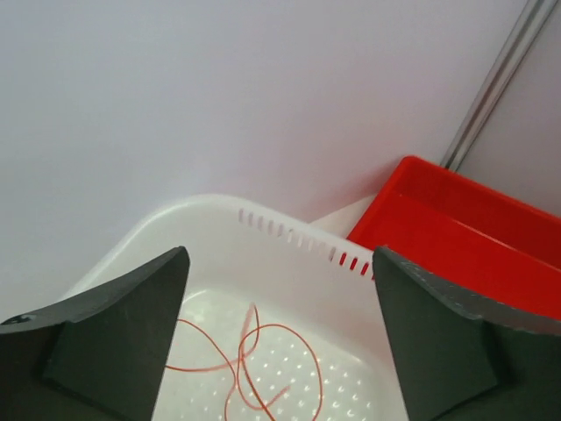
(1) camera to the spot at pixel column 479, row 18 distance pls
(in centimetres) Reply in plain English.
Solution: The camera is separated from the spot at pixel column 479, row 18 by 44.5 centimetres.
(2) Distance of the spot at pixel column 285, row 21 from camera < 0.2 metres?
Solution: nope
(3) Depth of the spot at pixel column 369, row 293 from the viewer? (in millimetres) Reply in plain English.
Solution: Along the camera's viewing axis, the spot at pixel column 369, row 293 is 356 millimetres out.
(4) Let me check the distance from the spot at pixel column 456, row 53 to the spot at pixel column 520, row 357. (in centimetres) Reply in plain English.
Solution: The real-world distance between the spot at pixel column 456, row 53 and the spot at pixel column 520, row 357 is approximately 51.9 centimetres.
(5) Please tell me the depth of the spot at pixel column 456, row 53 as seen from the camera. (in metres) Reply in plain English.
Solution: The spot at pixel column 456, row 53 is at a depth of 0.469 metres.
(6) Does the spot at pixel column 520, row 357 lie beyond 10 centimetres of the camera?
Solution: nope
